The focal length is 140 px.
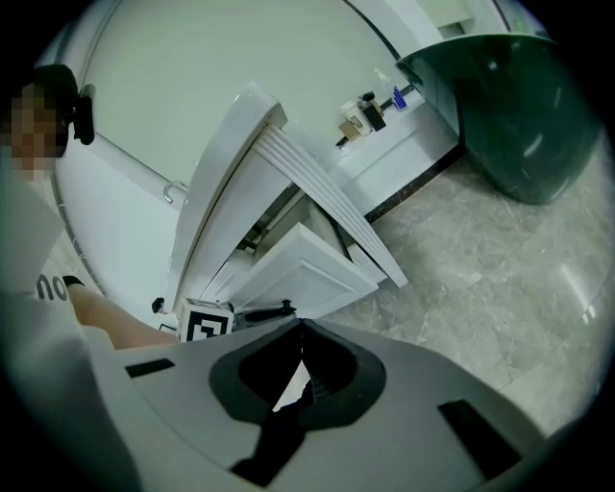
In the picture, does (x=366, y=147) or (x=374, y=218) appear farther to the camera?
(x=374, y=218)

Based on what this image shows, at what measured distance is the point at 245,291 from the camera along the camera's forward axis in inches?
9.34

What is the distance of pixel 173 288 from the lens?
0.391 meters

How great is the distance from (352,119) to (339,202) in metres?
0.592

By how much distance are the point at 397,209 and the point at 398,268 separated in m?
0.459

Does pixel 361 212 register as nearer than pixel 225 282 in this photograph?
No

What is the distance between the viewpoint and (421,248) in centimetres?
57.2

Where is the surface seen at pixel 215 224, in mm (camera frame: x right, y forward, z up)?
(-193, 280, 50)

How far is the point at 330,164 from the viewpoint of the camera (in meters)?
0.674

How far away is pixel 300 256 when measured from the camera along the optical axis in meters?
0.198

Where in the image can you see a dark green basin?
(508,105)

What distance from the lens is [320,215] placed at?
304 mm

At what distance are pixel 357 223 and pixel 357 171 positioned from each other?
1.546 ft

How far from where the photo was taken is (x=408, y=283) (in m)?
0.553

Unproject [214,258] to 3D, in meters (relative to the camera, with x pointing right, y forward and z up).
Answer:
(-0.245, 0.354, -0.031)

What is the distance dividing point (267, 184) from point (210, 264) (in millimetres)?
288

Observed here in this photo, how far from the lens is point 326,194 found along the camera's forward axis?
263 mm

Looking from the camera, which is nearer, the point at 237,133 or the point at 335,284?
the point at 237,133
